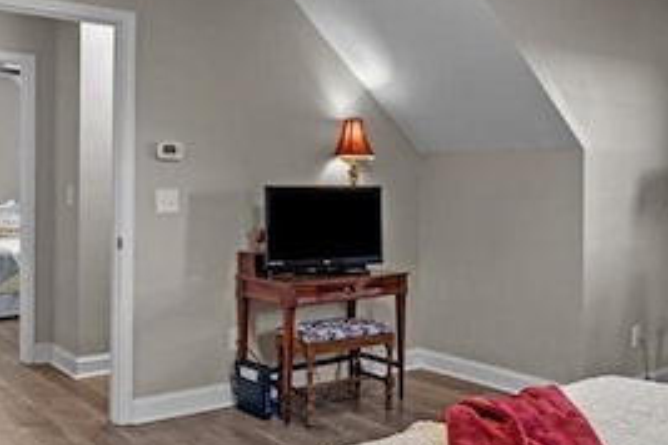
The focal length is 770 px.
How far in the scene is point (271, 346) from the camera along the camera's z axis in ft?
14.7

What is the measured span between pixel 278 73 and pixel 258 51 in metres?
0.18

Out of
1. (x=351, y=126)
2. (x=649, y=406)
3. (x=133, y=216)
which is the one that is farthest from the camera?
(x=351, y=126)

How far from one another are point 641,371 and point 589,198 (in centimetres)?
119

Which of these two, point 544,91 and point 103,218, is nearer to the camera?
point 544,91

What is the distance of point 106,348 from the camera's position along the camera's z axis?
5.01 meters

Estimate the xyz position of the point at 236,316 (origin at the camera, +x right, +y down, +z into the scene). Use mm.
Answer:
(-557, 532, 4328)

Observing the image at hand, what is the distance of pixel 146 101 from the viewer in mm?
3952

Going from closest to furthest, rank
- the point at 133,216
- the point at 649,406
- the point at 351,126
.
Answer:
the point at 649,406, the point at 133,216, the point at 351,126

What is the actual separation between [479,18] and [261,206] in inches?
62.1

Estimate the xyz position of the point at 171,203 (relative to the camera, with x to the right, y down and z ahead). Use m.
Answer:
(-0.87, -0.10, 4.07)

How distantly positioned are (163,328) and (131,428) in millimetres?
537

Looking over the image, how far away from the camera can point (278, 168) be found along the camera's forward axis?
4.51 m

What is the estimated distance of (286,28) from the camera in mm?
4525

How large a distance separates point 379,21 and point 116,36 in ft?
4.75

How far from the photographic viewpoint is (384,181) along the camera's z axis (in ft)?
16.6

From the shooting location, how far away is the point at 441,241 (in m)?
5.16

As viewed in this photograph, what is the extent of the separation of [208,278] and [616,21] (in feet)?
9.18

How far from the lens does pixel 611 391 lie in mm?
2043

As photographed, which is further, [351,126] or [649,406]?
[351,126]

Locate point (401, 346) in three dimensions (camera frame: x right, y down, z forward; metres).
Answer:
(0.39, 0.71, 4.42)

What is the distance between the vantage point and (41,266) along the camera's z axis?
5.33m

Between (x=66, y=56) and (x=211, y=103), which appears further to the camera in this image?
(x=66, y=56)
